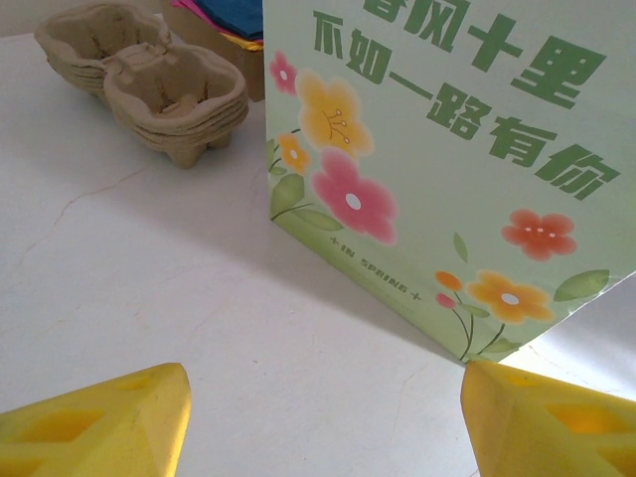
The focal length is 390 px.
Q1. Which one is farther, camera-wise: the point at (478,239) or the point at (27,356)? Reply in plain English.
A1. In terms of distance to the camera, between the point at (478,239) and the point at (27,356) the larger belongs to the point at (27,356).

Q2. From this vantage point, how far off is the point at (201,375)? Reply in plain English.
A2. The point at (201,375) is at a depth of 26.3 centimetres.

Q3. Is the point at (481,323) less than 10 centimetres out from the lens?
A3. nope

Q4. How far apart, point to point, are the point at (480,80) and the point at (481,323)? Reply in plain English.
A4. In the real scene, the point at (480,80) and the point at (481,323) are separated by 15.1 centimetres, point to point.

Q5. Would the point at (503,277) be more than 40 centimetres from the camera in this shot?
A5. nope

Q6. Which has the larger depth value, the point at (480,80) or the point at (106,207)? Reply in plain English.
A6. Between the point at (480,80) and the point at (106,207), the object deeper in the scene is the point at (106,207).

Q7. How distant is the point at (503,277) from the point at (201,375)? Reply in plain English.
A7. Between the point at (201,375) and the point at (503,277), the distance is 19.9 centimetres.

